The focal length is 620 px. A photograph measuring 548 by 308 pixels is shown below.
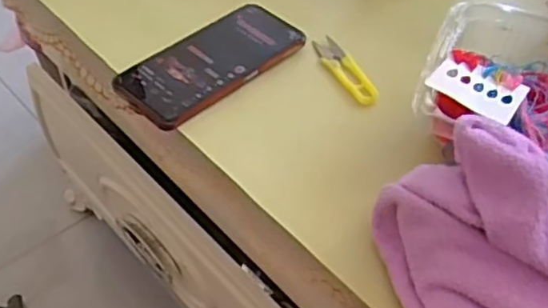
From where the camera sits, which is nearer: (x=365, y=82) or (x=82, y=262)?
(x=365, y=82)

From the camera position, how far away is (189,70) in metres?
0.527

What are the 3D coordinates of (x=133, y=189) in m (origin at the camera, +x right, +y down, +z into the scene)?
(-0.168, 0.042, 0.737)

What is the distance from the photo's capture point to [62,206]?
1087mm

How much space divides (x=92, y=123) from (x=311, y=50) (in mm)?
335

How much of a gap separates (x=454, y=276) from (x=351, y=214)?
10.5cm

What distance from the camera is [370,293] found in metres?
0.401

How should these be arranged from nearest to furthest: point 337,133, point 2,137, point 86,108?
1. point 337,133
2. point 86,108
3. point 2,137

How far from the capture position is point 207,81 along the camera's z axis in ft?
1.703

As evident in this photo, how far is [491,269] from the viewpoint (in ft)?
1.171

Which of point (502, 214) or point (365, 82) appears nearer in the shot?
point (502, 214)

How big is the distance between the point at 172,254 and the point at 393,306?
36.8 cm

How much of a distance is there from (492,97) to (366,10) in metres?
0.240

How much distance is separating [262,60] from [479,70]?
0.593ft

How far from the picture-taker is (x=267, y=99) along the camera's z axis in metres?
0.518

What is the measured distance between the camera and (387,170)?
0.473 m

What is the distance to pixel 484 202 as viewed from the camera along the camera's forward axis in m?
0.362

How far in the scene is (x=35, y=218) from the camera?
1082 mm

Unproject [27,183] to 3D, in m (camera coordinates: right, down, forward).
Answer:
(-0.433, 0.052, 1.089)

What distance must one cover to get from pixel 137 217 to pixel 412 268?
0.438 meters

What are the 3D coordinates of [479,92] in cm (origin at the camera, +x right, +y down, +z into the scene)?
(14.9, -4.5, 45.0)

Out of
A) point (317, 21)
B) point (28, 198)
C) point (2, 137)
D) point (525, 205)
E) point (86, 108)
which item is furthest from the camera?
point (2, 137)

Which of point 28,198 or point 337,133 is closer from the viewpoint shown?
point 337,133
